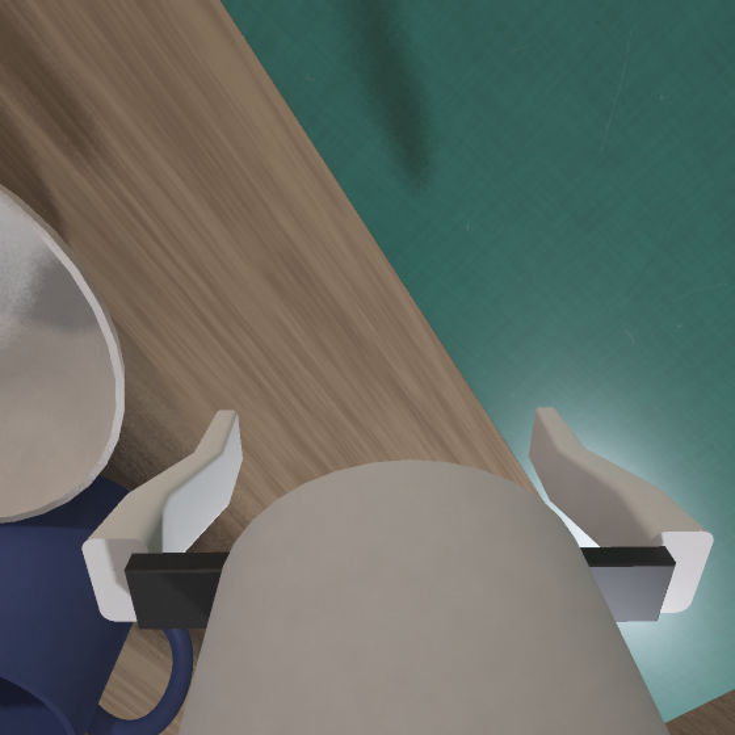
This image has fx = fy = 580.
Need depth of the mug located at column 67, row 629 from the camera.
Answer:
Roughly 22.0 cm from the viewpoint.
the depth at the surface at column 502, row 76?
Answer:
Its depth is about 19.2 cm.
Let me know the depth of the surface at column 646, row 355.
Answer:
24.1 cm or so.
